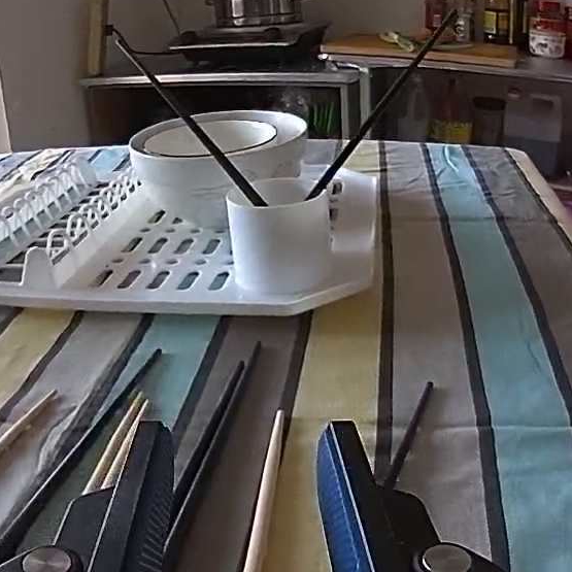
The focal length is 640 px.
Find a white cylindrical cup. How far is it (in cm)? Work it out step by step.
Location: (281, 244)
Edges: (231, 241), (331, 233)
Size in pixels = √((331 - 231)² + (241 - 233)²) = 100 px
True size ≈ 6.6 cm
Distance = focal length × true size / size in pixels = 640 × 6.6 / 100 = 42.2 cm
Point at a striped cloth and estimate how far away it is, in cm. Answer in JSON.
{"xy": [556, 458], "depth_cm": 27.3}
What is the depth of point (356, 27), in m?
1.713
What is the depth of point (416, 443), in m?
0.297
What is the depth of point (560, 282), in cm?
42.2
